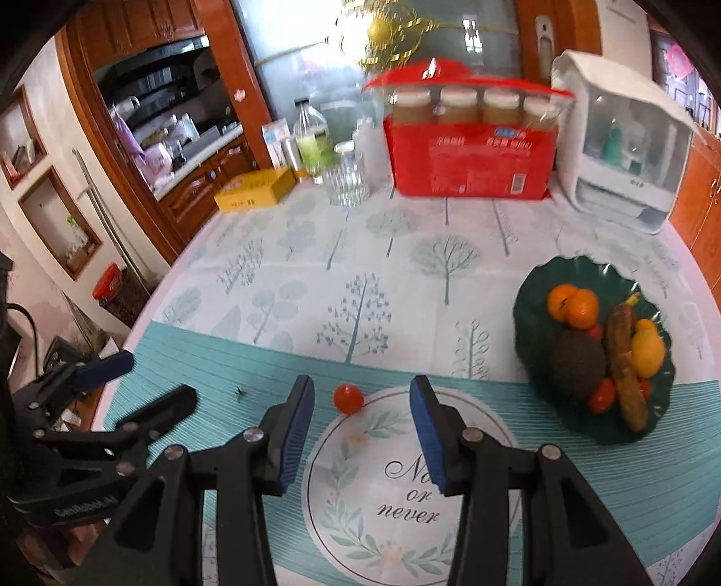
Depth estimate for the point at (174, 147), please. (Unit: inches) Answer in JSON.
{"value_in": 41.9}
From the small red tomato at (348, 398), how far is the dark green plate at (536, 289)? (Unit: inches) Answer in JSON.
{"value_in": 9.4}
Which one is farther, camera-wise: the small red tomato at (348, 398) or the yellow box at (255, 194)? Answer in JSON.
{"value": "yellow box"}
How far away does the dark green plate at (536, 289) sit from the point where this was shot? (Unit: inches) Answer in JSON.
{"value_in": 10.6}
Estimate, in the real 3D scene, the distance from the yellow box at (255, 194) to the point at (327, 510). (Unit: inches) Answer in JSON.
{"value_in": 22.8}
